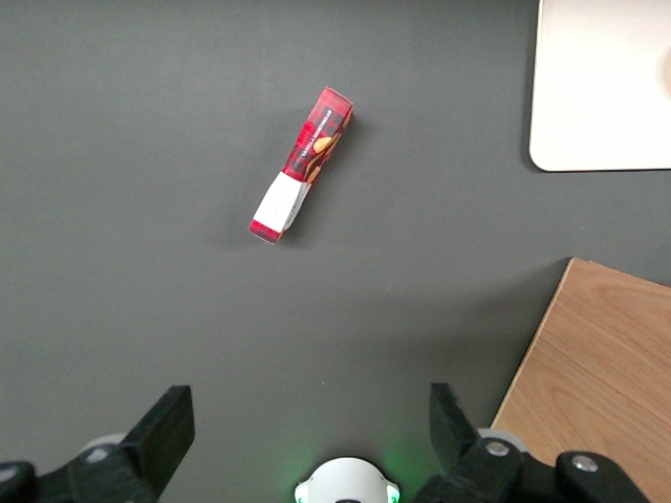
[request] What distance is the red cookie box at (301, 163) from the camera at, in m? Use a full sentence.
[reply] The depth of the red cookie box at (301, 163) is 0.518 m.
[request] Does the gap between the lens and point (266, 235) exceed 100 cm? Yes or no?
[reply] no
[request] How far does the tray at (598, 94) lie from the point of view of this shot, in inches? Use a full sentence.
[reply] From the viewpoint of this photo, the tray at (598, 94) is 23.4 in away.
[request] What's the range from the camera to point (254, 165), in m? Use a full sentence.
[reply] Measured from the camera, point (254, 165) is 0.623 m away.
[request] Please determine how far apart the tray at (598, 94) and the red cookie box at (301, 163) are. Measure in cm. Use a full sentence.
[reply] Between the tray at (598, 94) and the red cookie box at (301, 163), the distance is 45.3 cm.
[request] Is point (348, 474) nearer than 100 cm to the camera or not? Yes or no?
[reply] yes
